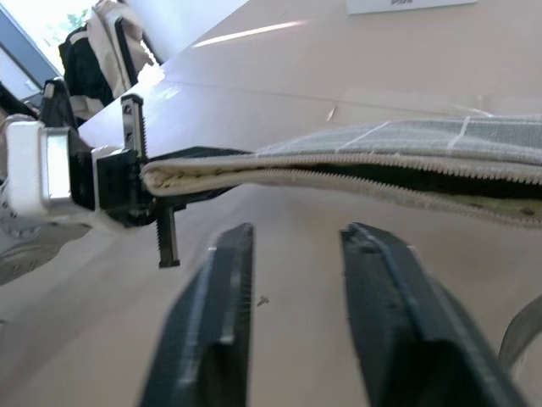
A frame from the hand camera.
* **farther target (the spot at (22,328), the spot at (257,103)):** the spot at (257,103)
* **lens-to-spot at (301,90) distance:** 392 mm
* **camera depth of the spot at (23,248):** 246 mm
* **the spot at (23,248)–the spot at (455,105) distance:** 357 mm
* **the spot at (290,80) observed depth:** 421 mm
* **camera range to the spot at (455,105):** 272 mm
* **estimated 3D distance, the spot at (22,328) to the spot at (290,80):** 390 mm
